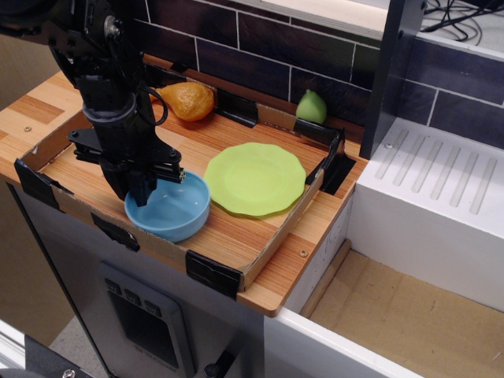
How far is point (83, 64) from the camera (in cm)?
34.0
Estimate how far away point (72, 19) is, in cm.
28.1
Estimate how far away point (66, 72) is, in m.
0.34
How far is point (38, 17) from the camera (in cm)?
25.1
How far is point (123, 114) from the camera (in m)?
0.36
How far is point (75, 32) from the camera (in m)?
0.28
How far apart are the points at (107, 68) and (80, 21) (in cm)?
5.7
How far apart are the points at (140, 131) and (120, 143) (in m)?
0.02
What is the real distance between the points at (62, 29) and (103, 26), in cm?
4.0
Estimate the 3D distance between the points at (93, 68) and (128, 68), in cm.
2.4
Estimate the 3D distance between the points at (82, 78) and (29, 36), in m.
0.05
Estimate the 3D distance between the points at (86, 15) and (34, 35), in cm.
3.2
